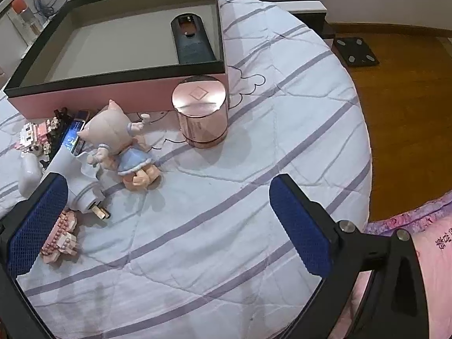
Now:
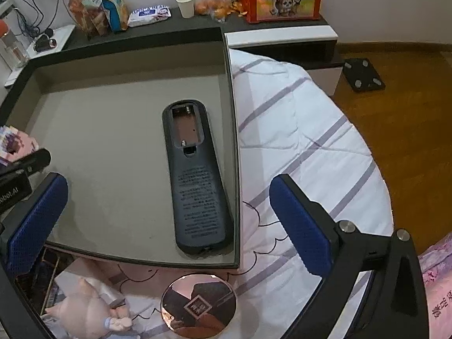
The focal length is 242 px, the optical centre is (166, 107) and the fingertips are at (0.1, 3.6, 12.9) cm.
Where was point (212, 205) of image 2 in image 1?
[206, 58]
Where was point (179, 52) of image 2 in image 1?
out of view
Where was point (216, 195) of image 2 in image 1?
[209, 55]
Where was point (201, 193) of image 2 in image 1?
[198, 54]
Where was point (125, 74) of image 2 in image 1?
[141, 8]
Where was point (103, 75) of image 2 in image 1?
[124, 11]
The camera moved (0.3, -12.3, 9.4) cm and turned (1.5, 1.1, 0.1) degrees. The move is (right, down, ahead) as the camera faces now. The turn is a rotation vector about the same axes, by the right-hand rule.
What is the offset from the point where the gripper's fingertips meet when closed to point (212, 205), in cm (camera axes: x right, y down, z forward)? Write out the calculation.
Match in image 1: (206, 58)
Lens distortion: small
With the camera's turn undone = (206, 58) rotated by (-1.5, -1.1, -0.1) degrees = (201, 65)
Shift in y = 65 - 205 = -140 px
Pixels from centre = 65 - 107 = -42 px
Depth = (focal length × move down - pixels from centre × move ahead) / shift = (242 × (-12.3) - (-42) × 9.4) / (-140) = (-2976.6 - (-394.8)) / (-140) = -2581.8 / (-140) = 18.4 cm
Right of the camera ≈ 3.8 cm
Down from the camera ≈ 7.9 cm
From the fingertips = (right, down, depth) - fingertips = (3.8, 7.9, 18.4) - (0.1, 3.6, 12.9) = (3.7, 4.3, 5.5) cm
Would the fingertips close on that exact spot? no
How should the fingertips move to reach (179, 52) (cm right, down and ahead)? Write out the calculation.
Match in image 1: out of view, so can't triangulate
Depth by eye ≈ 28.4 cm
Right of the camera = (x - centre x) × depth / focal length = (179 - 166) × 28.4 / 242 = 1.5 cm
Down from the camera = (y - centre y) × depth / focal length = (52 - 107) × 28.4 / 242 = -6.5 cm
From the fingertips = (right, down, depth) - fingertips = (1.5, -6.5, 28.4) - (0.1, 3.6, 12.9) = (1.4, -10.1, 15.5) cm
Would the fingertips close on that exact spot? no
